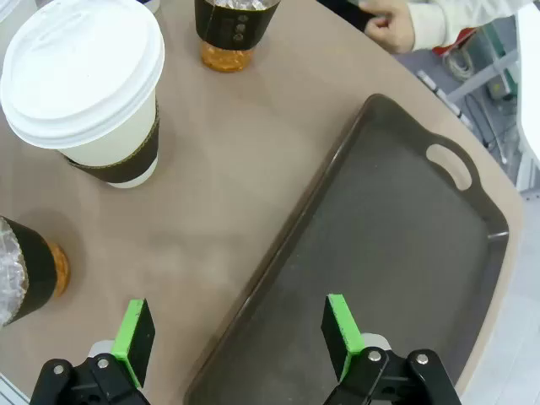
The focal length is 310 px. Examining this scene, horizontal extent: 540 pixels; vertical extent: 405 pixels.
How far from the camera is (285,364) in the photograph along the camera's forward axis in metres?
0.267

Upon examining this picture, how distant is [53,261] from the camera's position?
0.190 meters

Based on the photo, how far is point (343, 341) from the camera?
0.101 m

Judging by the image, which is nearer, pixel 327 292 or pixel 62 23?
pixel 62 23

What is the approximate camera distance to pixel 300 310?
279mm

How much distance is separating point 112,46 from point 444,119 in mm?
421

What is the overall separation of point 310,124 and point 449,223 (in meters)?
0.216

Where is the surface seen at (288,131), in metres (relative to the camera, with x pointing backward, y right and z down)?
(-0.307, 0.018, -0.081)

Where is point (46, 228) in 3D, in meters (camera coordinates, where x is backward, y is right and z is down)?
(-0.232, -0.209, 0.017)

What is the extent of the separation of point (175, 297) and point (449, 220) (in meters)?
0.332

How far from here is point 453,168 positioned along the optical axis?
0.359m

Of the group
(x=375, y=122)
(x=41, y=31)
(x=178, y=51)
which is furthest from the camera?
(x=375, y=122)

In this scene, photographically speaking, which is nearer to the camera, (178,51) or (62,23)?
(62,23)

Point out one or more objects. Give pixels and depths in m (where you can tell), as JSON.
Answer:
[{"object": "paper cup", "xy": [89, 84], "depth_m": 0.103}, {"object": "clear cup", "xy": [25, 270]}]

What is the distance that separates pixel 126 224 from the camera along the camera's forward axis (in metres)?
0.254

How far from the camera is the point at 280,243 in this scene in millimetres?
286

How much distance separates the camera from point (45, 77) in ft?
0.320

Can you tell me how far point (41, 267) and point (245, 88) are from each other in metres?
0.254
